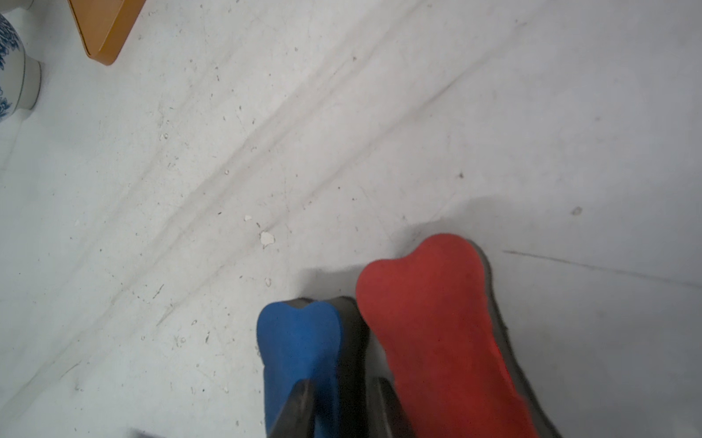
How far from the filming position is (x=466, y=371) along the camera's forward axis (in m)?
0.07

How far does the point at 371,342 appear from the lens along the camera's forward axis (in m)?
0.10

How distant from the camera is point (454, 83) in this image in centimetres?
10.2

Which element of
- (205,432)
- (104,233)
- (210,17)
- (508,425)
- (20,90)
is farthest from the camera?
(20,90)

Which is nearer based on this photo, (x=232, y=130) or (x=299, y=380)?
(x=299, y=380)

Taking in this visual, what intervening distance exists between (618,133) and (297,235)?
4.26 inches

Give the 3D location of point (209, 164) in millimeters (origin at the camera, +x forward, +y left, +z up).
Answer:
(158, 76, 27)

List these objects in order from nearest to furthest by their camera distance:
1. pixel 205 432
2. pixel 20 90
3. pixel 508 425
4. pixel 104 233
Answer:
pixel 508 425, pixel 205 432, pixel 104 233, pixel 20 90

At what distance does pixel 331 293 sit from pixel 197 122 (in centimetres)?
12.2

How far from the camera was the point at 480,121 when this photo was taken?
9.7cm

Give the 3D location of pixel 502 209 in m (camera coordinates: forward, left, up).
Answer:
(0.093, -0.046, 0.002)

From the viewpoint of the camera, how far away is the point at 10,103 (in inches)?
10.58

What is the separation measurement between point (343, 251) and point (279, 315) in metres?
0.03

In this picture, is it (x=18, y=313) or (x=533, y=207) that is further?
(x=18, y=313)

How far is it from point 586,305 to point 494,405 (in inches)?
1.42

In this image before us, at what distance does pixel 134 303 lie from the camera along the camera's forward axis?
0.599 feet

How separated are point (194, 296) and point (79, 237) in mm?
150

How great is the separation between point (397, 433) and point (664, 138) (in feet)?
0.31

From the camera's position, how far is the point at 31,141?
0.29m

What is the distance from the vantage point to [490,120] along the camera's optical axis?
9.6 cm

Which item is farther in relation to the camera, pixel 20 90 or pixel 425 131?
pixel 20 90

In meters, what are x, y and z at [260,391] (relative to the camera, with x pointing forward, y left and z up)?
(0.130, 0.041, -0.072)

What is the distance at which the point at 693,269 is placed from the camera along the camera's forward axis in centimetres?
7.3
